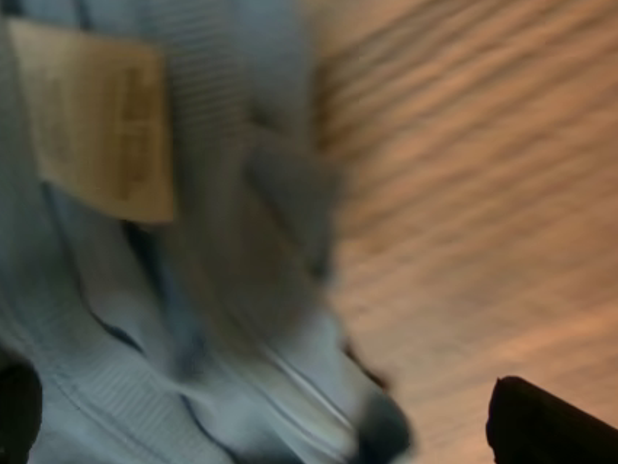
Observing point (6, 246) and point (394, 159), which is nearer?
point (6, 246)

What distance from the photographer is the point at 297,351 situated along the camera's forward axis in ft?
0.419

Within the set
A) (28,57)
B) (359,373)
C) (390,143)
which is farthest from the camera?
(359,373)

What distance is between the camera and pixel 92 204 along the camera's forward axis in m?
0.102

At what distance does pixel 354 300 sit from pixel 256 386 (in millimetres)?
35

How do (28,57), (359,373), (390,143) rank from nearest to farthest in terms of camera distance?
1. (28,57)
2. (390,143)
3. (359,373)

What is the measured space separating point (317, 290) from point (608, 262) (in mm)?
79

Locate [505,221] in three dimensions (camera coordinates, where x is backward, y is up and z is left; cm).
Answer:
(-12.7, 0.3, -5.1)

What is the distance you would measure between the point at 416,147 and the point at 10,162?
0.304 feet

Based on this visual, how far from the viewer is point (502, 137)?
0.392ft

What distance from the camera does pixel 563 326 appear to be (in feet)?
0.459

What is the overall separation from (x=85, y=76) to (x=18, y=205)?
0.104 ft

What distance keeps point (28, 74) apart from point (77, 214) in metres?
0.031

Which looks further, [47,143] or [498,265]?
[498,265]

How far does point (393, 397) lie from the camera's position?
142mm

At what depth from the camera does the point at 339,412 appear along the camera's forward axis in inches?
5.46

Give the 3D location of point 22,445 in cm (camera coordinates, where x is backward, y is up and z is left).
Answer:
(-8.7, -4.2, 5.6)

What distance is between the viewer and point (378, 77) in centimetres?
11.1

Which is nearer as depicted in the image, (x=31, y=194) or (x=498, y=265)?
(x=31, y=194)

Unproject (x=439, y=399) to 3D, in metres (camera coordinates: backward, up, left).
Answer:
(-0.144, -0.050, -0.038)

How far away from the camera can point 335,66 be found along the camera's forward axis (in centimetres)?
11.0

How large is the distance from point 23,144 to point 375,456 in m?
0.131

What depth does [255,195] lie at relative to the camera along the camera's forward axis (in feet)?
0.376
